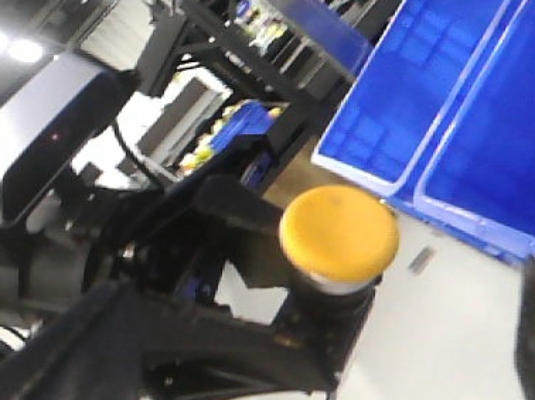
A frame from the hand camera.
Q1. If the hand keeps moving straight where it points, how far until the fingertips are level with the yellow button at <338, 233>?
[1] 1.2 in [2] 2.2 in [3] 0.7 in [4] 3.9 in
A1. 4

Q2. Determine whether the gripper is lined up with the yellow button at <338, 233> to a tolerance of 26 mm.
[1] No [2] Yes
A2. 1

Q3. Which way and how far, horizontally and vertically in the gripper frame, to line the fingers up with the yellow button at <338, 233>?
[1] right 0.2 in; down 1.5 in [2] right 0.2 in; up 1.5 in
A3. 1

